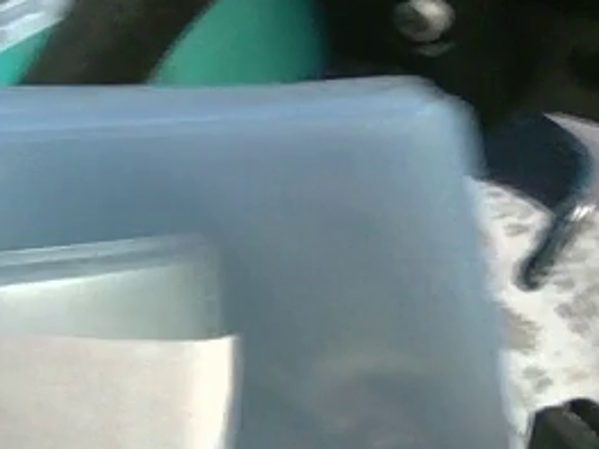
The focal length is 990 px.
Operator: How far away from the viewer does the surface at (46, 295) sit (cm)?
Robot: 8.2 centimeters
Operator: the depth at the surface at (545, 418) (cm)?
Robot: 9.7 centimeters
Operator: Of the surface at (253, 60) and the surface at (372, 115), which sits deeper in the scene?
Robot: The surface at (253, 60)
Operator: How far does the surface at (331, 263) lie from the point of view of this shot (cm)?
Robot: 9.4 centimeters
Operator: Does the surface at (554, 349) sit beyond the 90 centimeters mark from the camera? Yes or no?
Robot: No
